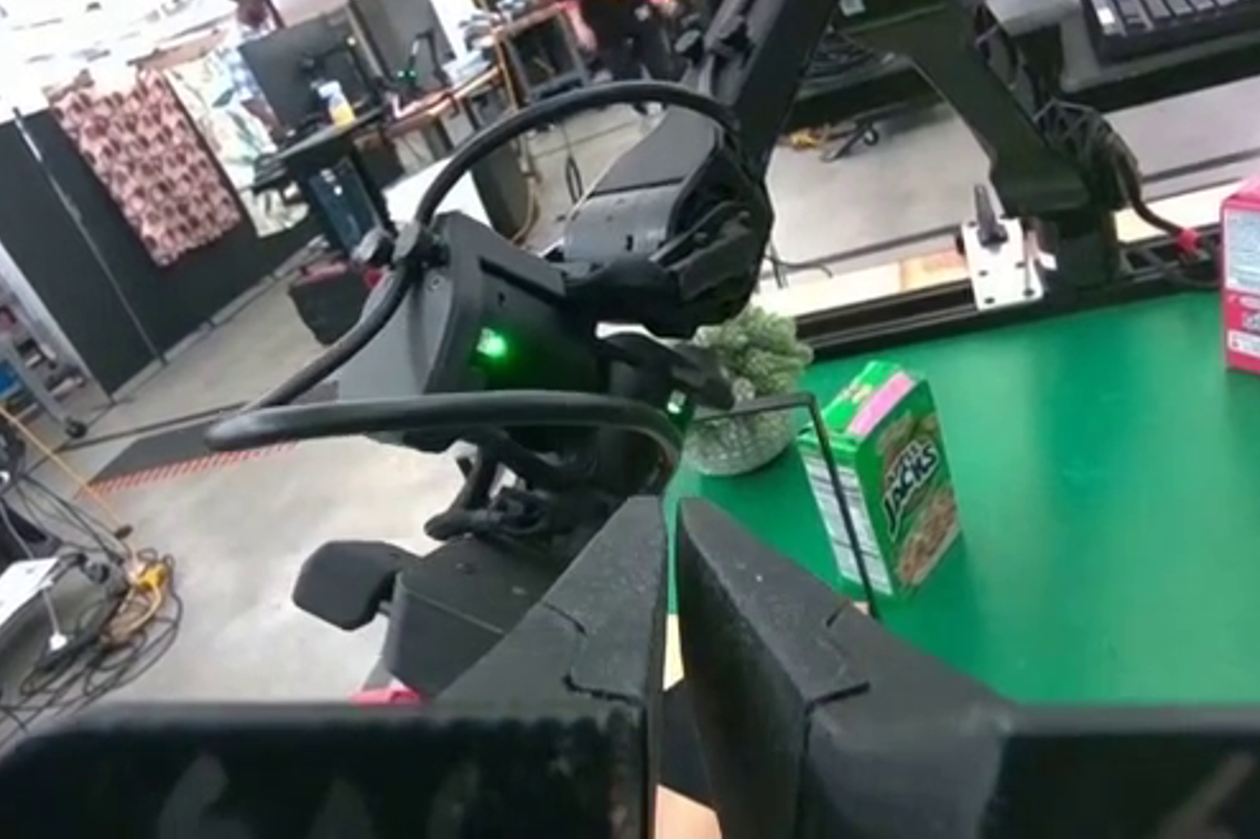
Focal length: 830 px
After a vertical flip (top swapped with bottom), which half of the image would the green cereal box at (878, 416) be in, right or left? right
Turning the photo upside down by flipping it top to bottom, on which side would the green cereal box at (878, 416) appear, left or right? right
